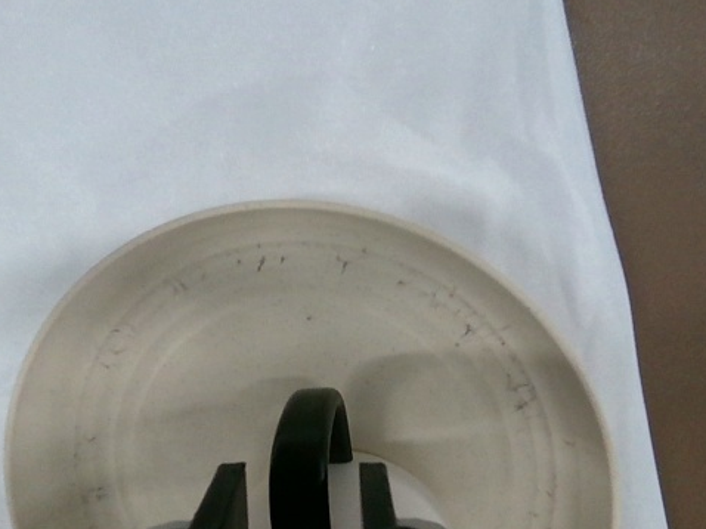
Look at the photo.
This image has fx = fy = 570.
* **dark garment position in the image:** no dark garment visible
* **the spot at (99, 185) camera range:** 223 millimeters
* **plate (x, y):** (157, 359)
